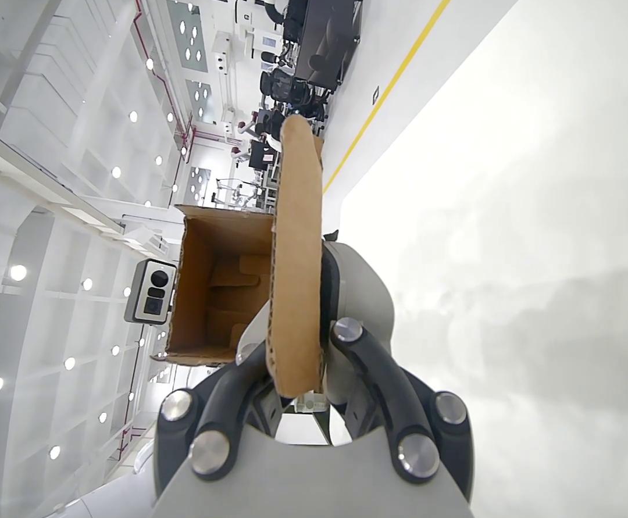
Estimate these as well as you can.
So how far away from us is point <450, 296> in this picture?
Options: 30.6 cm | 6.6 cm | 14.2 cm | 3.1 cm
30.6 cm
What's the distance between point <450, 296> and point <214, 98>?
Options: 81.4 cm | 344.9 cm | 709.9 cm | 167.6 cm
709.9 cm
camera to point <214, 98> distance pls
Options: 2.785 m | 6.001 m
6.001 m
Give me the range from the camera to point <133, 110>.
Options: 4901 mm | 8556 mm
4901 mm
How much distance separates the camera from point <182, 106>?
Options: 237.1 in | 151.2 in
237.1 in
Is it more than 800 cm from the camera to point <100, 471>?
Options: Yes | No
No
